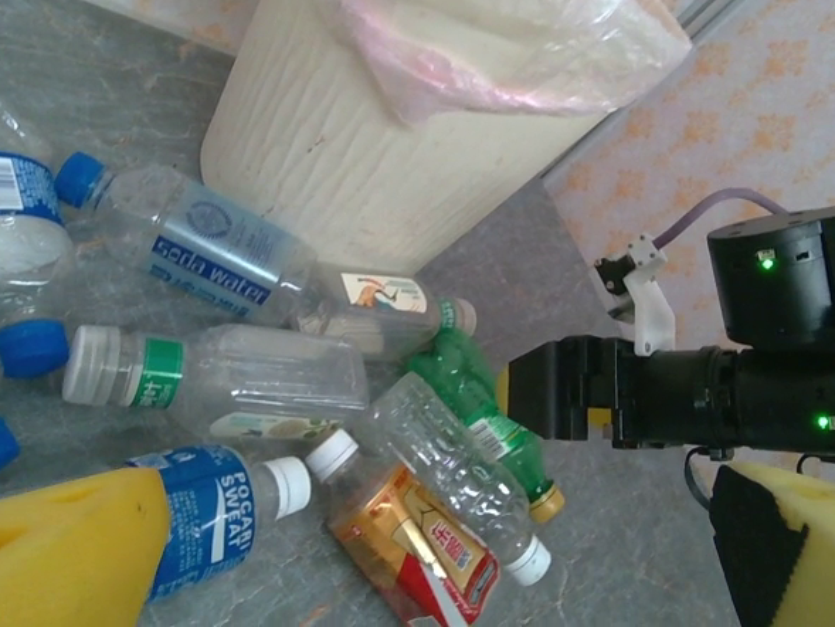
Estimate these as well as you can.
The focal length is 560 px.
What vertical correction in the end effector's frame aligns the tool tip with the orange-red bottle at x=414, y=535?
The gripper's vertical error to the orange-red bottle at x=414, y=535, expressed in its own frame, is 18.9 centimetres down.

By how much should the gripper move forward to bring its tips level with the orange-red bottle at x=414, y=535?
For the fingertips to be even with the orange-red bottle at x=414, y=535, the arm must advance 15.1 centimetres.

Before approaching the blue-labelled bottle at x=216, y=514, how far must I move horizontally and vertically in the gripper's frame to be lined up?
The in-plane displacement from the gripper axis to the blue-labelled bottle at x=216, y=514 amounts to 9.9 centimetres to the left and 12.9 centimetres down.

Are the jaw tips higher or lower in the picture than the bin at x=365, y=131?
The jaw tips are lower in the picture.

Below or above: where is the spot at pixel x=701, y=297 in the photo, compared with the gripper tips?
The spot at pixel x=701, y=297 appears above the gripper tips in the photo.

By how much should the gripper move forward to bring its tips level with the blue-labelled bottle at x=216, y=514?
For the fingertips to be even with the blue-labelled bottle at x=216, y=514, the arm must advance 11.0 centimetres.

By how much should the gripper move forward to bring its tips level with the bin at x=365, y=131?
For the fingertips to be even with the bin at x=365, y=131, the arm must advance 27.2 centimetres.

